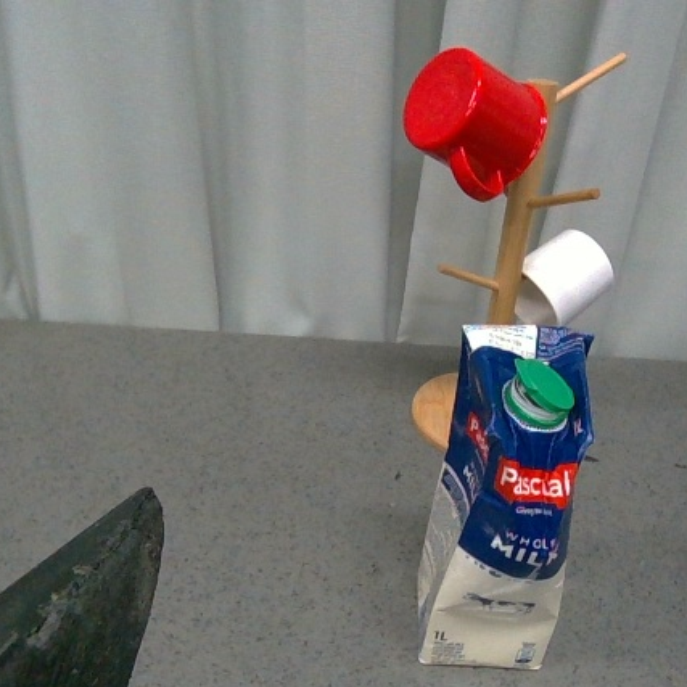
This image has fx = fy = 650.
What three-part shift, in the hand's frame, reaches the cup at pixel <475, 119>? 0.058 meters to the right, 0.017 meters up, 0.346 meters forward
